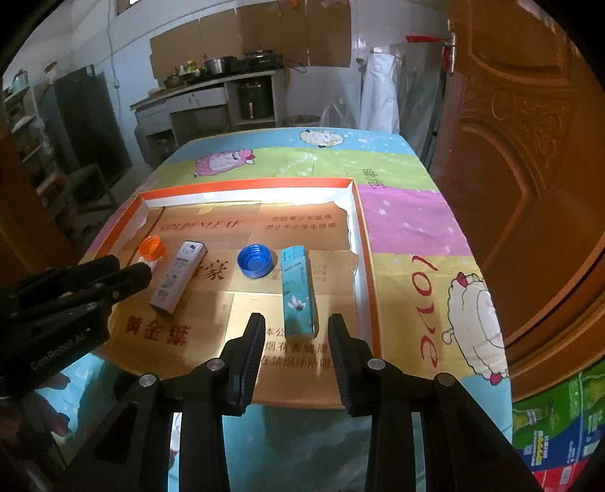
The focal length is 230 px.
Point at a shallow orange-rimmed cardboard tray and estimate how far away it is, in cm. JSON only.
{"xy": [246, 187], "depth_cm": 26.8}
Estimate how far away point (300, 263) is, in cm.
19.5
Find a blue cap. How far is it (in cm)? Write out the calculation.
Pixel: (254, 261)
Edges: (241, 271), (271, 250)
Span in pixels = √((271 - 241)² + (271 - 250)²) = 37 px
Actual span ≈ 3.2 cm
Distance from the camera = focal length × actual span / span in pixels = 230 × 3.2 / 37 = 19.9 cm
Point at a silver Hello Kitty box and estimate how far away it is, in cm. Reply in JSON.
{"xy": [178, 278], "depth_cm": 19.4}
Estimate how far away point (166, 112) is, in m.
1.289
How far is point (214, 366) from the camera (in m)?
0.074
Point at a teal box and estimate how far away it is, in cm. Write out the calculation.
Pixel: (297, 288)
Edges: (282, 292), (310, 290)
Span in pixels = √((310 - 282)² + (292 - 290)²) = 28 px
Actual span ≈ 2.2 cm
Distance from the camera = focal length × actual span / span in pixels = 230 × 2.2 / 28 = 18.1 cm
